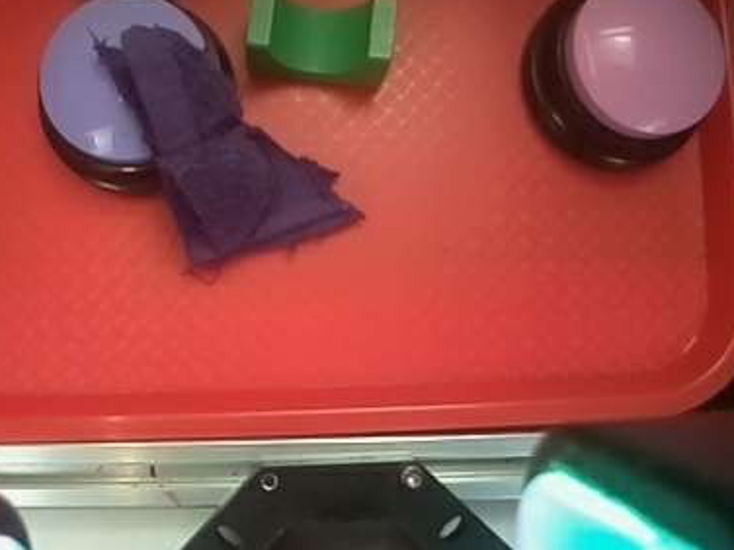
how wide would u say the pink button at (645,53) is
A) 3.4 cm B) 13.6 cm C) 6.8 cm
C) 6.8 cm

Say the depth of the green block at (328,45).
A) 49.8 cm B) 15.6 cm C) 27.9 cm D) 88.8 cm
C) 27.9 cm

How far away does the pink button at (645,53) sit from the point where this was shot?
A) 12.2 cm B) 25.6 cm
B) 25.6 cm

